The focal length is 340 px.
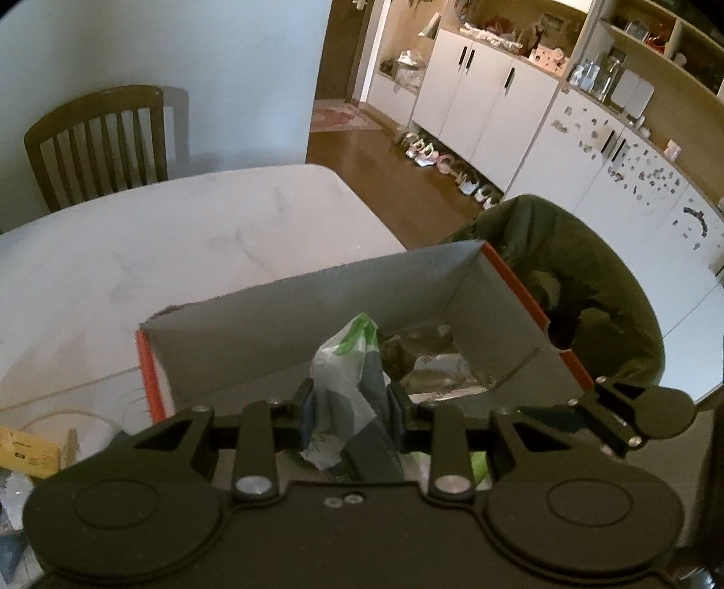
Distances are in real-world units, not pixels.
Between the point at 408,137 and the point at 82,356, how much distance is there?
7.923 feet

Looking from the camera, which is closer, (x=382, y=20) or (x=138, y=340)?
(x=138, y=340)

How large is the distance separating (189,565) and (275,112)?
1.294 metres

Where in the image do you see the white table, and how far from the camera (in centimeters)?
(158, 236), 35.5 centimeters

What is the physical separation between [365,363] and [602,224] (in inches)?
68.84

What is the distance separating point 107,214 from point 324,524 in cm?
49.0

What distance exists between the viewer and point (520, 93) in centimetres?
143.3

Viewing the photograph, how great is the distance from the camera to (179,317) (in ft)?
0.603

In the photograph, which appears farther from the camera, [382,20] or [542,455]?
[382,20]

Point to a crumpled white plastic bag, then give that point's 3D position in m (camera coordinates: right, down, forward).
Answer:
(346, 363), at (-0.004, 0.023, 0.146)

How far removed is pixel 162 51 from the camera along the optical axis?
0.661 m

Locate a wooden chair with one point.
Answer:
(99, 141)

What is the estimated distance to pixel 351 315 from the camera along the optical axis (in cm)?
27.8

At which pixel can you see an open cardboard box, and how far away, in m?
(281, 326), 0.243 m

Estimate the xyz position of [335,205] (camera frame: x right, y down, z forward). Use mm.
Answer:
(-29, -143, 453)

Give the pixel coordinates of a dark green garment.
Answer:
(584, 281)

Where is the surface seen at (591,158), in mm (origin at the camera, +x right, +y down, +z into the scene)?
(1160, -744, 1244)

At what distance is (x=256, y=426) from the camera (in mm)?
90

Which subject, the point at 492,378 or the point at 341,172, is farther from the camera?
the point at 341,172

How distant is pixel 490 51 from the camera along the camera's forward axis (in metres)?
1.458

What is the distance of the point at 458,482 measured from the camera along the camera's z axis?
0.060m

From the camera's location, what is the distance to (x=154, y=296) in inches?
12.10
